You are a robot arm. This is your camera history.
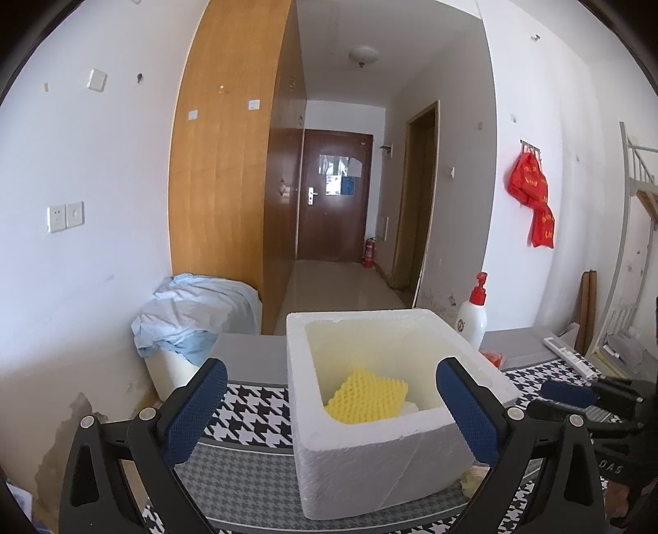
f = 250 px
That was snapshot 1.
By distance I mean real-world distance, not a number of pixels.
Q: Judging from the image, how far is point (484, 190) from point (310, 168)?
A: approximately 2.775 meters
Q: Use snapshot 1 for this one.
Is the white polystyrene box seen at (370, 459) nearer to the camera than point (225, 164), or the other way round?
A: the white polystyrene box seen at (370, 459)
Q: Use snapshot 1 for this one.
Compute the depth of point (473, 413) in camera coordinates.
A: approximately 0.073 meters
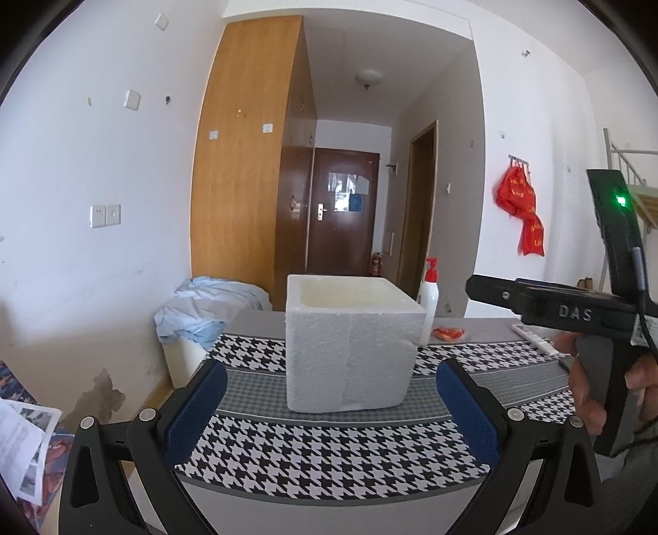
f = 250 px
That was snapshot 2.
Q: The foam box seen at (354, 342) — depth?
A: approximately 0.305 meters
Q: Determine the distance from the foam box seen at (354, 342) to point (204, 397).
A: approximately 0.236 meters
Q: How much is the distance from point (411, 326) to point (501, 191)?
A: approximately 1.462 meters
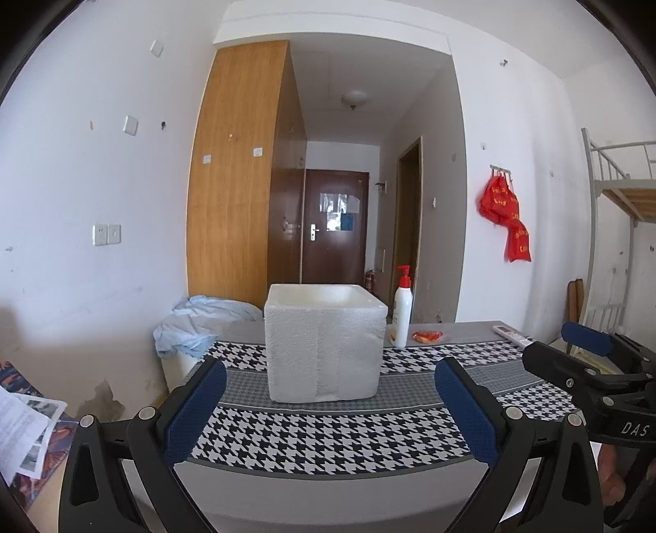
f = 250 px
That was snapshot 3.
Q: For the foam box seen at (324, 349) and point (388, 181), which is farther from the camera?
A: point (388, 181)
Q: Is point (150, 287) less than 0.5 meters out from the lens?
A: no
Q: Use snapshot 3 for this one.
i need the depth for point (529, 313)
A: approximately 1.596 meters
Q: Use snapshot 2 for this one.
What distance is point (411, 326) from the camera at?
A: approximately 0.314 meters
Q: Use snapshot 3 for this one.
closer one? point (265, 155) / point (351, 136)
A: point (265, 155)
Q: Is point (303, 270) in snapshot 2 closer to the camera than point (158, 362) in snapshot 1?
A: no
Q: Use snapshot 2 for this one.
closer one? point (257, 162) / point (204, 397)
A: point (204, 397)
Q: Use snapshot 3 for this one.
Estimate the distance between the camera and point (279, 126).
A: approximately 1.497 meters
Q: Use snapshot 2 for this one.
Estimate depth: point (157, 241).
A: approximately 1.102 meters
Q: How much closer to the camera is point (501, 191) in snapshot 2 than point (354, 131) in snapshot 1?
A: 2.075 meters
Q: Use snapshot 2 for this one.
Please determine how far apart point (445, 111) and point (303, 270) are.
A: approximately 2.764 meters
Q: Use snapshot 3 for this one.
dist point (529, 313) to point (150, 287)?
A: approximately 2.676 meters
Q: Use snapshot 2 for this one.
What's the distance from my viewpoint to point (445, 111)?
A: approximately 1.689 meters
